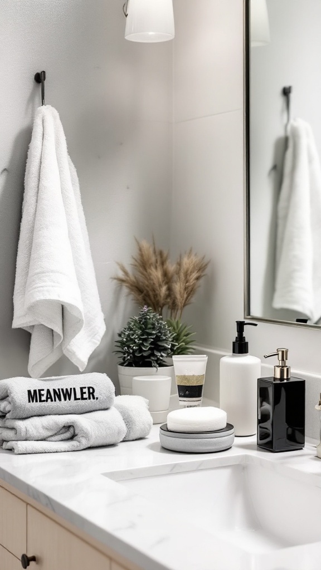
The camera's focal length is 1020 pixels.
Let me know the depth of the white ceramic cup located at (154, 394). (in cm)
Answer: Close to 190 centimeters.
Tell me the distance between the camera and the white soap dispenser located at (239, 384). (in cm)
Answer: The camera is 180 centimeters from the white soap dispenser located at (239, 384).
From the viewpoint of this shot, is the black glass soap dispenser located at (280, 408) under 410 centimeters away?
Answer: yes
